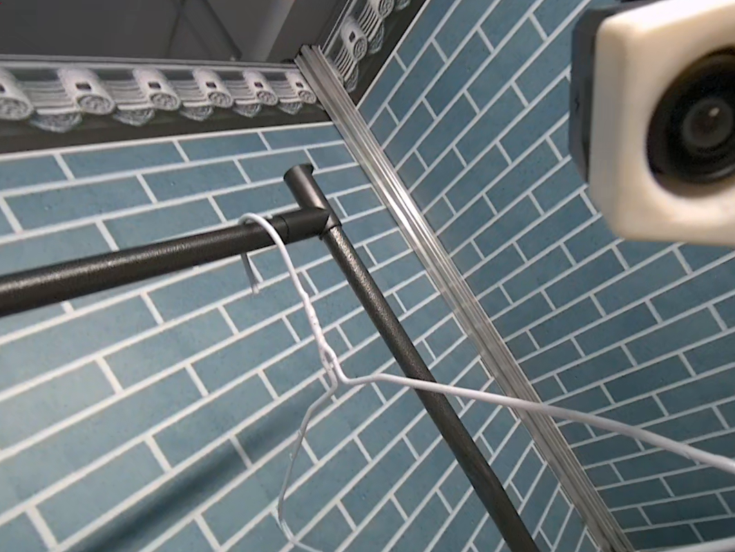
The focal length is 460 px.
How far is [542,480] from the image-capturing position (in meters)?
0.706

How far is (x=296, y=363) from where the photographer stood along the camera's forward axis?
0.571m

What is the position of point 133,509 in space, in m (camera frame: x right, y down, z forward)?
(-0.194, 0.187, 0.426)

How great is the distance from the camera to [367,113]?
0.798 metres

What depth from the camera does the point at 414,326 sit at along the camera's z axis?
2.294 feet

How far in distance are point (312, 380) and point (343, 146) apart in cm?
39.4

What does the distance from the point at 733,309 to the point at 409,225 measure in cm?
47.4

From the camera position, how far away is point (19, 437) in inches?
16.23

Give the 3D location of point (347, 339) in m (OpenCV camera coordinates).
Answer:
(-0.021, 0.081, 0.628)

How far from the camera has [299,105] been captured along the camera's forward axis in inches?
31.14

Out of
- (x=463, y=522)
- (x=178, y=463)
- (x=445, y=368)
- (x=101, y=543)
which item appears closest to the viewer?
(x=101, y=543)

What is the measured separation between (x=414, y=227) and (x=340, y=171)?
0.145 m

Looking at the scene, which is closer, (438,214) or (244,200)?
(244,200)

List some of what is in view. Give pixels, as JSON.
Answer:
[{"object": "empty white hanger", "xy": [512, 401]}]

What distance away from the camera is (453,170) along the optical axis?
718 mm

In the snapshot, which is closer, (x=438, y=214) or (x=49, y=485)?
(x=49, y=485)

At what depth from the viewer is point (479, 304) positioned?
74.4 centimetres

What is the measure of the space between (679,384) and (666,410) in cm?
4.4
